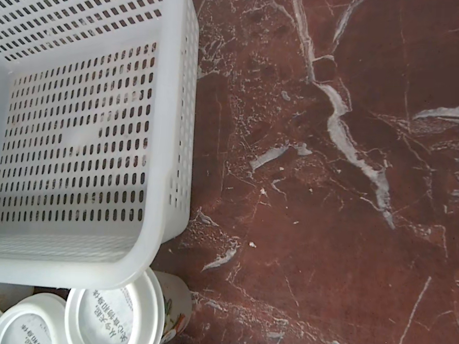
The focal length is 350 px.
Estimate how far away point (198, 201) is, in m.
0.302
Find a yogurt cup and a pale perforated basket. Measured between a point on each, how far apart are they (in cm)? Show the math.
Yogurt cup: at (117, 323), depth ≈ 23.3 cm
Pale perforated basket: at (28, 168), depth ≈ 39.4 cm
Difference in the image plane ≈ 17.5 cm
Depth difference = 39.4 - 23.3 = 16.1 cm
Distance = sqrt(difference in the image plane^2 + depth difference^2) = sqrt(17.5^2 + 16.1^2) = 23.8 cm
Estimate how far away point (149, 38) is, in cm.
35.8
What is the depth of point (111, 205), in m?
0.333
